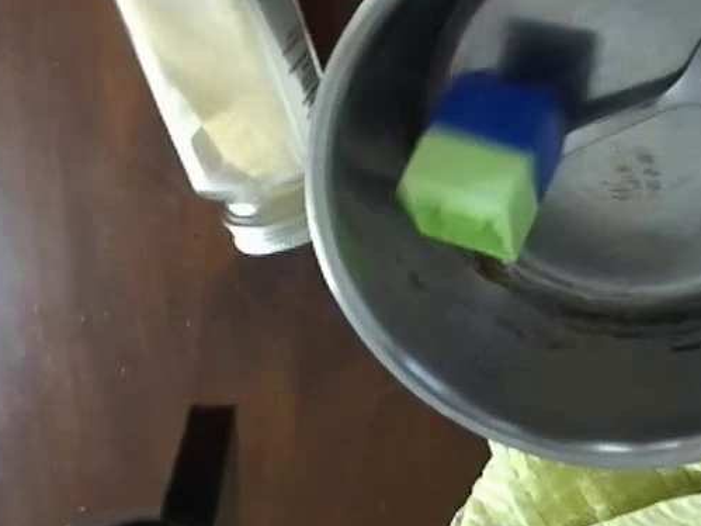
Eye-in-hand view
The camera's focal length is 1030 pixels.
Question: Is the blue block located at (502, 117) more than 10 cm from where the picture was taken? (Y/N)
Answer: Y

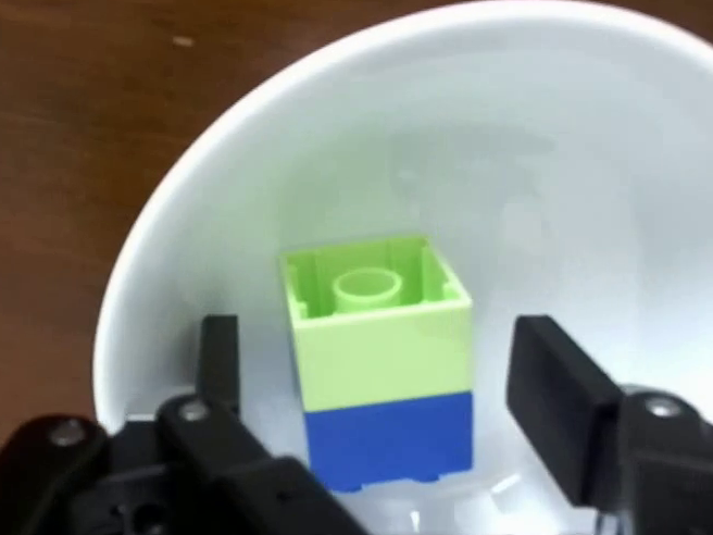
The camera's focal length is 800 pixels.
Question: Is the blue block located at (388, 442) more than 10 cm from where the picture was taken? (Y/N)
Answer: Y

